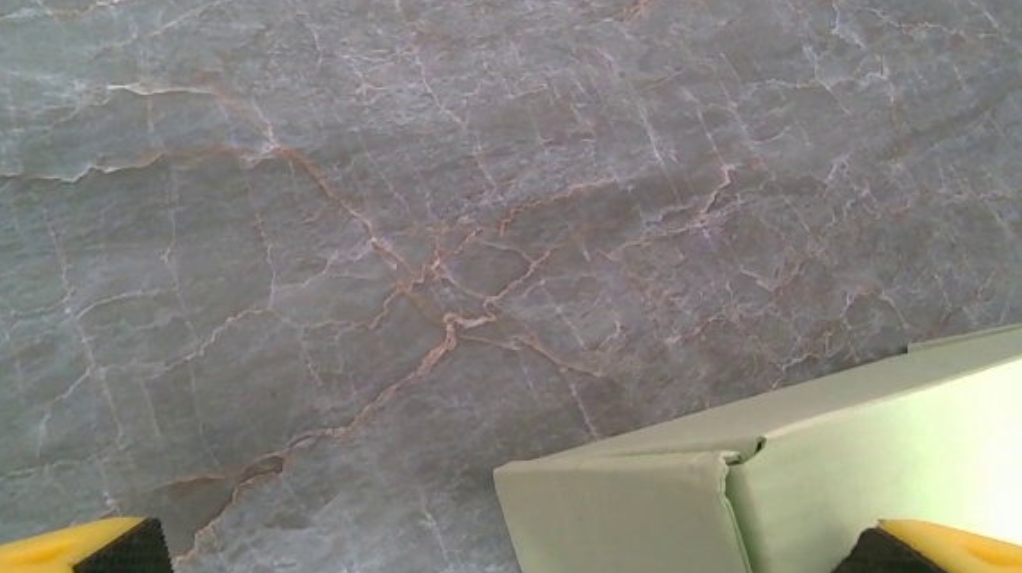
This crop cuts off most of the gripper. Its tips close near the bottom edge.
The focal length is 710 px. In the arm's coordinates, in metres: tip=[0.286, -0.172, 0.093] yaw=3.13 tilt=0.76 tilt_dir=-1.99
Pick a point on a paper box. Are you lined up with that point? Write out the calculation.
Paper box: pixel (679, 543)
Where the gripper would land if lowered straight down: (393, 512)
Error right in the picture ≈ 0.027 m
Error up in the picture ≈ 0.000 m
Picture right, in the arm's axes = (cos(yaw), sin(yaw)) = (cos(3.13), sin(3.13)) = (-1.000, 0.012)
Picture up, in the arm's axes = (-sin(yaw), cos(yaw)) = (-0.012, -1.000)
Move = error right · picture right + error up · picture up = 0.027 · (-1.000, 0.012) + 0.000 · (-0.012, -1.000) = (-0.027, 0.000) m
New position = tip + move = (0.286, -0.172) + (-0.027, 0.000) = (0.259, -0.172) m
Distance to move = √((-0.027)² + 0.000²) = 0.027 m
Lined up (within 0.02 m)? 0.027 ≥ 0.02, so no
